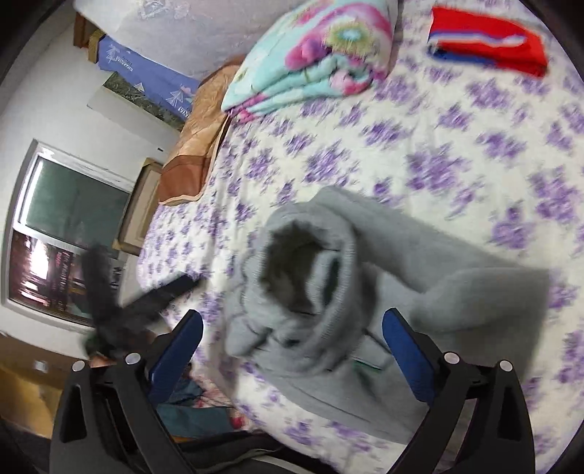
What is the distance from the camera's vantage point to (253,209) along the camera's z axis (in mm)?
393

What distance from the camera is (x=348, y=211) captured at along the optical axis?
231mm

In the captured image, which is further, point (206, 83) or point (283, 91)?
point (206, 83)

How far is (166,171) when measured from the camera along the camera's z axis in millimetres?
648

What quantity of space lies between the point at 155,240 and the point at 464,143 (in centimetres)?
88.7

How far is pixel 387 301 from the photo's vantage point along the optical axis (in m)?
0.168

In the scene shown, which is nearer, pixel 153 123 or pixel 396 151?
pixel 396 151

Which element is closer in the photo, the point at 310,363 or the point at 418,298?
the point at 418,298

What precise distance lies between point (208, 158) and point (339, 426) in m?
0.659

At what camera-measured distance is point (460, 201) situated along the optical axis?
7.22 inches

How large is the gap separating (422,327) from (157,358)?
16.5 centimetres

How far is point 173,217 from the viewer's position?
2.197 feet

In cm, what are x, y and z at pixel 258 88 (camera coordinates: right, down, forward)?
(-7.6, -34.8, 39.5)

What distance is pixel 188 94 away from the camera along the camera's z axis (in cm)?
98.1

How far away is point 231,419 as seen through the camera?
56.6 centimetres

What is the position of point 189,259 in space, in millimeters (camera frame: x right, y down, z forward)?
(-250, 27, 504)

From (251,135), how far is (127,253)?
1.514 m
